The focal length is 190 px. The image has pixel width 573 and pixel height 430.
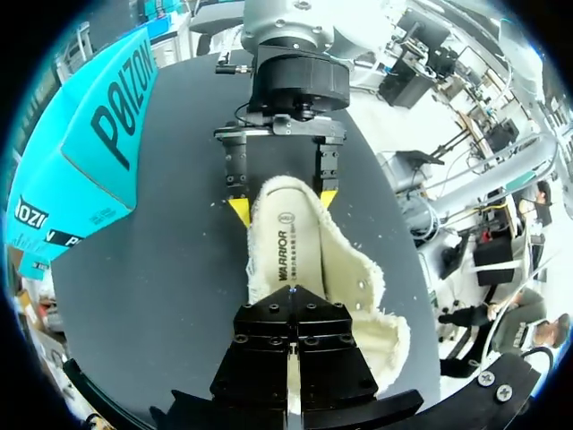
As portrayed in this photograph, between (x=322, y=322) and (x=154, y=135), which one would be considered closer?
(x=322, y=322)

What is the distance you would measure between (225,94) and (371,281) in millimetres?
359

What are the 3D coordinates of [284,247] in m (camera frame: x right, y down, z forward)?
(-0.008, 0.027, 0.190)

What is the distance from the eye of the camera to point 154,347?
0.146 m

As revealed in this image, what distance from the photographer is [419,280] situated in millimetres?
252

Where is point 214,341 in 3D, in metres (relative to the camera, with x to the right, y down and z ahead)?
(-0.088, 0.138, 0.170)

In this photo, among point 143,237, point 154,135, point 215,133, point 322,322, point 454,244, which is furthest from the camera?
point 454,244

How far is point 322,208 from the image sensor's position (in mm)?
192

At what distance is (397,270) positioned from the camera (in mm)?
246

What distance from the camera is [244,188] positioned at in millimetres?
174

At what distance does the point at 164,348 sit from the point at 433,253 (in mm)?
1113

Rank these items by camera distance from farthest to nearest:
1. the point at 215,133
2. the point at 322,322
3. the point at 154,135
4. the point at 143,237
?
the point at 154,135 > the point at 143,237 > the point at 215,133 > the point at 322,322

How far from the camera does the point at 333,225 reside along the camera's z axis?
0.586ft

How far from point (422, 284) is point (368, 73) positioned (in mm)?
1901

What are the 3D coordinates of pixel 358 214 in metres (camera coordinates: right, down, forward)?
(0.094, -0.008, 0.256)

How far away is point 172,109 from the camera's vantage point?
0.794 ft

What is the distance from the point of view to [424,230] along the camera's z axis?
851 millimetres

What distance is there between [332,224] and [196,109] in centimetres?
28.6

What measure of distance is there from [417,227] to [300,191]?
3.203 feet

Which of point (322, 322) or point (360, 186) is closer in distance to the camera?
point (322, 322)

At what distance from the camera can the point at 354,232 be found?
9.67 inches

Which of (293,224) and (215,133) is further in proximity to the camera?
(293,224)

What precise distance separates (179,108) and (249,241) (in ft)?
0.892
